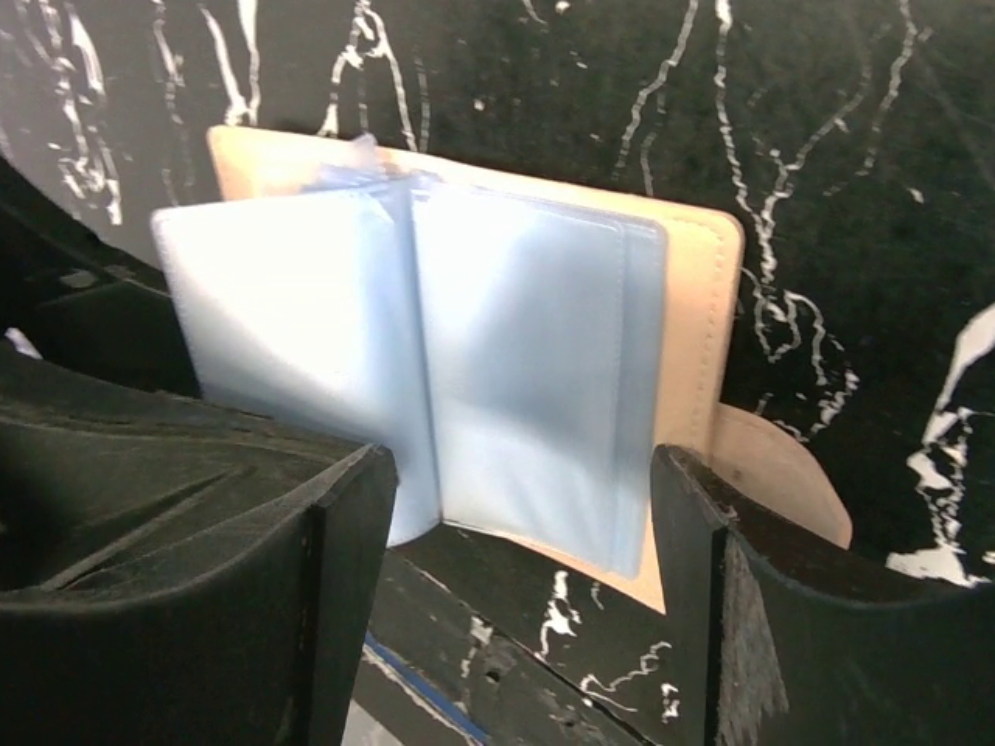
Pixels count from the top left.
Query: Please find the distance between the card holder near 288,268 and the gripper's fingertips. [inches] Round it. Digits only.
Result: 3
